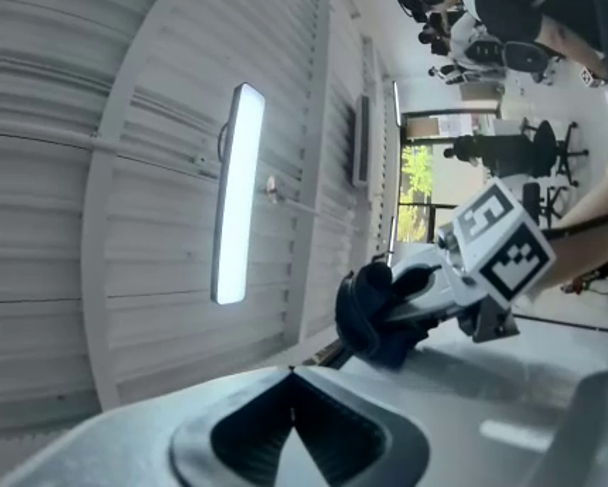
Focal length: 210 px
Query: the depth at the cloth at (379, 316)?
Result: 0.20 m from the camera.
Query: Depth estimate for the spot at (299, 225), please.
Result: That's 1.96 m.
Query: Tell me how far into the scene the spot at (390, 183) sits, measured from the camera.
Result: Depth: 4.32 m.
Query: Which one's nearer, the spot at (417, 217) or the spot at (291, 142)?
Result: The spot at (291, 142), it seems.
